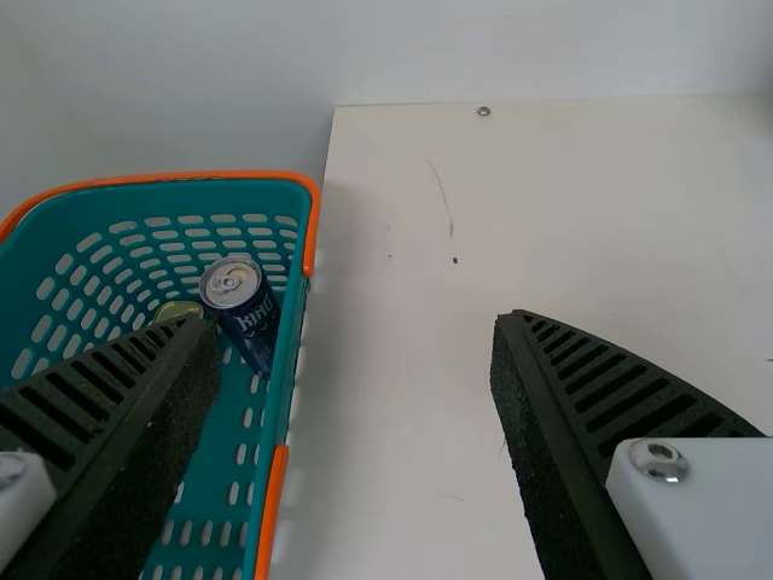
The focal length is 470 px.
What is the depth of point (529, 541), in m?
0.296
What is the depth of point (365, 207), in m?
0.459
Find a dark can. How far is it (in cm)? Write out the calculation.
Pixel: (234, 290)
Edge pixels: (225, 331), (273, 295)
Span in pixels = √((273 − 225)² + (331 − 295)²) = 60 px
Physical span ≈ 5.3 cm
Depth = focal length × physical span / span in pixels = 470 × 5.3 / 60 = 41.5 cm
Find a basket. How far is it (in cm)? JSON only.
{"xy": [94, 253], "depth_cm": 46.8}
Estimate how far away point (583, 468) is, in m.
0.074
